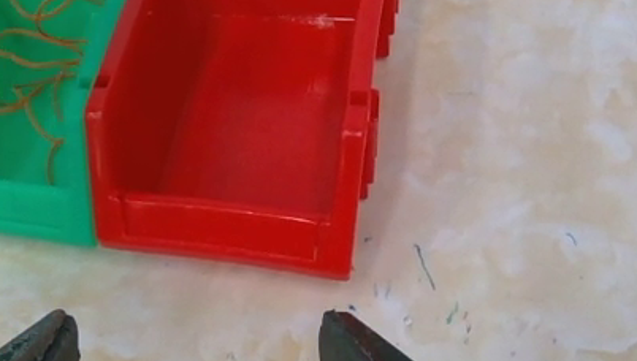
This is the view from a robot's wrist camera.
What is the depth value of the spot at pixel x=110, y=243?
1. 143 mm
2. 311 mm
2. 311 mm
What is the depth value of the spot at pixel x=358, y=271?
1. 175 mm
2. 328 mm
2. 328 mm
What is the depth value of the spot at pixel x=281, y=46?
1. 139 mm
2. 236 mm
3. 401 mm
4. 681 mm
3. 401 mm
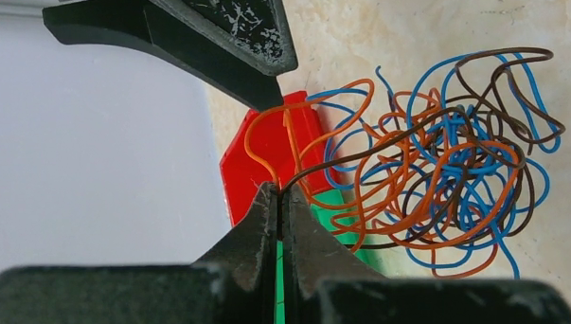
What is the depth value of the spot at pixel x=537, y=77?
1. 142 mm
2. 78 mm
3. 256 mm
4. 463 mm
3. 256 mm
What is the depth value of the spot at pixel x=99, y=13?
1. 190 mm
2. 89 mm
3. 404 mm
1. 190 mm
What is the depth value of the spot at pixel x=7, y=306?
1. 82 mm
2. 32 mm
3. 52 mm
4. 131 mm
2. 32 mm
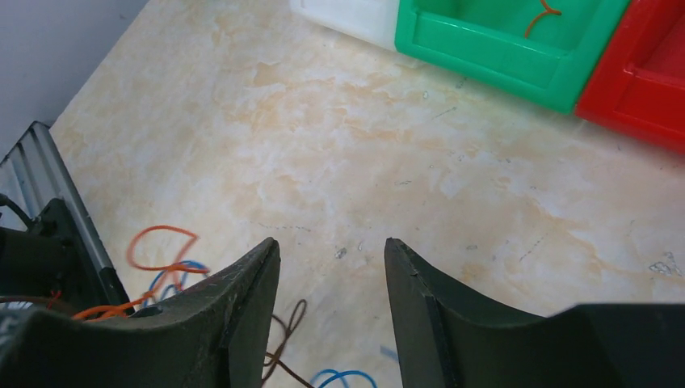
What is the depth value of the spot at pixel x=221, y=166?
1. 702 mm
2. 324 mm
2. 324 mm
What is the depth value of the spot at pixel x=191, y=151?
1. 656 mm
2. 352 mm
2. 352 mm
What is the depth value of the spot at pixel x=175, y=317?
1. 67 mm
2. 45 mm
1. 67 mm
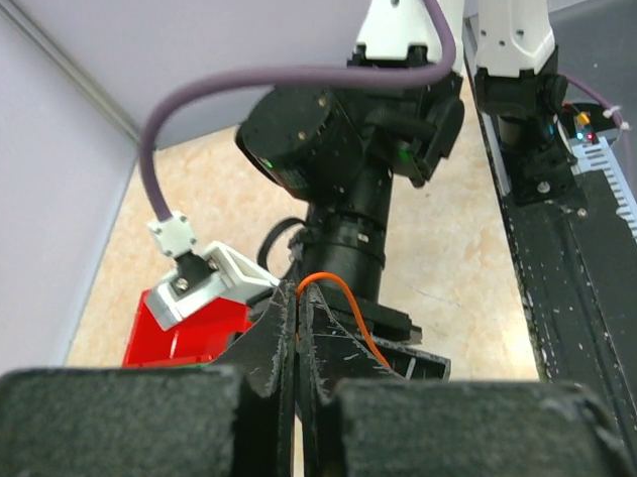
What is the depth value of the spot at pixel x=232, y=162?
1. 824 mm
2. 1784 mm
1. 824 mm
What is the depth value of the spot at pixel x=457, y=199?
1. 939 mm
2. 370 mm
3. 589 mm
3. 589 mm
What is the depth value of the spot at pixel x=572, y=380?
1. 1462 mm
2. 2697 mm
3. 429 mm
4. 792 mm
3. 429 mm
